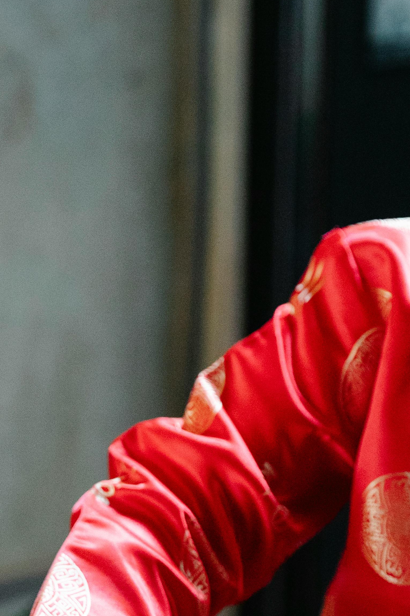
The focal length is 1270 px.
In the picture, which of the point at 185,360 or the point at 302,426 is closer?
the point at 302,426

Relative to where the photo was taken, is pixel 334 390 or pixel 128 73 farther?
pixel 128 73

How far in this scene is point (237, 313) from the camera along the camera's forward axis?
2616 mm

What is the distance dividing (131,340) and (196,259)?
0.21 meters

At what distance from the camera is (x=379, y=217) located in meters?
2.42

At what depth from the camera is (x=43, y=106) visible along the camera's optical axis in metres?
2.45

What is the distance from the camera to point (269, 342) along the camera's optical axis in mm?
1135

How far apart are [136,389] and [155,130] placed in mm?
527

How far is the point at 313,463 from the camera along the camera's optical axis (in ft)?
3.73

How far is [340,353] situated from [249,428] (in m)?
0.11

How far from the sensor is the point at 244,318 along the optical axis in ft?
8.61

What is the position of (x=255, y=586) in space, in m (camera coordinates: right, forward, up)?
(0.04, 1.10, -0.24)

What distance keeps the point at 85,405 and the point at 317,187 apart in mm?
638

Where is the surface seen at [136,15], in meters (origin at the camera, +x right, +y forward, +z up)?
(-0.13, 2.54, 0.56)

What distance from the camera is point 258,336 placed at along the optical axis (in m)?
1.14

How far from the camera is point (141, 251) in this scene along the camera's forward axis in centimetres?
261

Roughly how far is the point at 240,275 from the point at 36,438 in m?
0.53

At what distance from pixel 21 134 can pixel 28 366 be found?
0.44 m

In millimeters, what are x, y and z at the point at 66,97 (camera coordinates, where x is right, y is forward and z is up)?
(-262, 2478, 396)

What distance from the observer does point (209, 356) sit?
2663mm
